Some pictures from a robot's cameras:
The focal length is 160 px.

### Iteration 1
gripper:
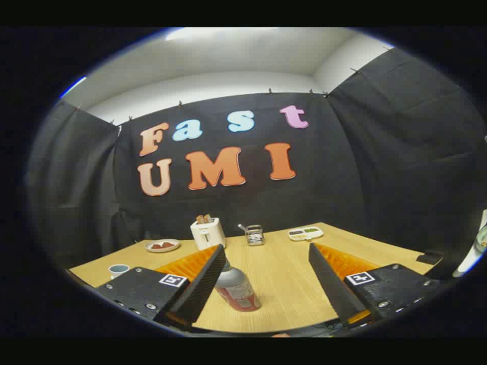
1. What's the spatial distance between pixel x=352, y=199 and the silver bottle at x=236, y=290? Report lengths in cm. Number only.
98.8

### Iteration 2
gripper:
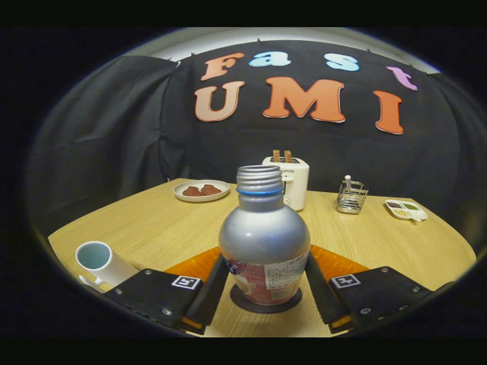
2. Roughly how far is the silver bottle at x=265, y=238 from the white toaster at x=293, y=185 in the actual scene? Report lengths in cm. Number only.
36.3
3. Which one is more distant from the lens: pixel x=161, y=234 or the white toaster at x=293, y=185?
white toaster at x=293, y=185
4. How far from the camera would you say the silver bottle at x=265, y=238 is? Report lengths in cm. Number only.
9.2
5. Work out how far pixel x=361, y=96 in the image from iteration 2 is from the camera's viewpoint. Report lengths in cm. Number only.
47.0
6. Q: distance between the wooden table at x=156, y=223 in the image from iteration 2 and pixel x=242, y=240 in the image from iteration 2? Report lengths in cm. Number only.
36.5
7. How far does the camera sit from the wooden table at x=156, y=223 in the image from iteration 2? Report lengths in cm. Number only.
36.9
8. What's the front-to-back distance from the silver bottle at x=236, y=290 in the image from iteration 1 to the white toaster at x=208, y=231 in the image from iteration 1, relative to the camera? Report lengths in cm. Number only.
44.4
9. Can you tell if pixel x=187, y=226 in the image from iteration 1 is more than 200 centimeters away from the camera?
no
